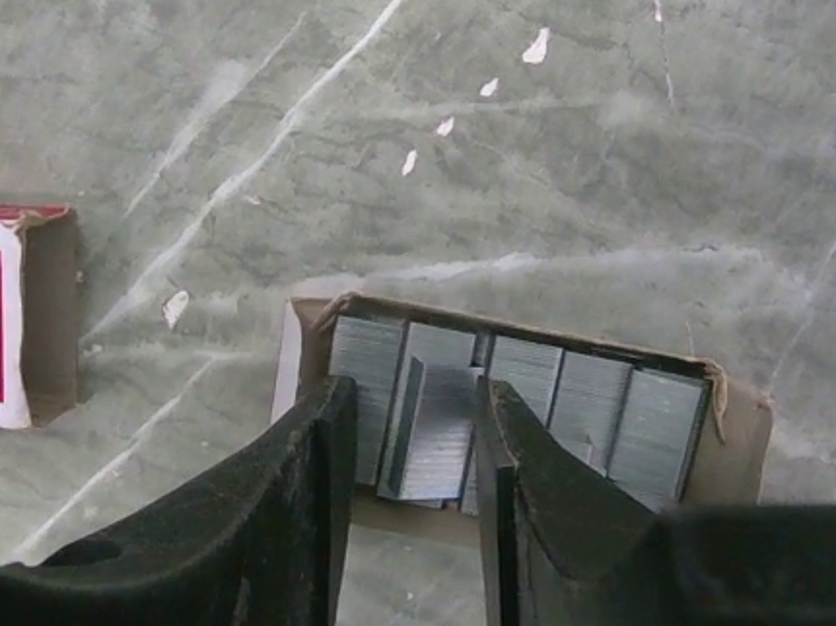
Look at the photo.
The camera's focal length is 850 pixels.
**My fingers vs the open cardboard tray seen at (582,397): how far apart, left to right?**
My estimate is 29 mm right.

